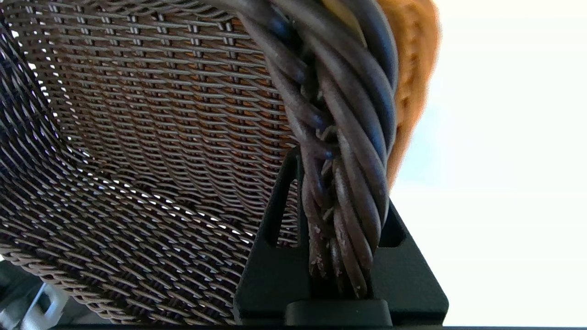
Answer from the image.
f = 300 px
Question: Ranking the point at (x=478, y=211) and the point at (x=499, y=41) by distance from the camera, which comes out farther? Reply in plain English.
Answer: The farther one is the point at (x=478, y=211).

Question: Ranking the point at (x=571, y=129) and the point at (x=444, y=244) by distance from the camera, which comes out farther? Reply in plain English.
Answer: The farther one is the point at (x=444, y=244).

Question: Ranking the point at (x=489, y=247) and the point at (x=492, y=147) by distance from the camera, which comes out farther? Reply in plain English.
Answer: The farther one is the point at (x=489, y=247).

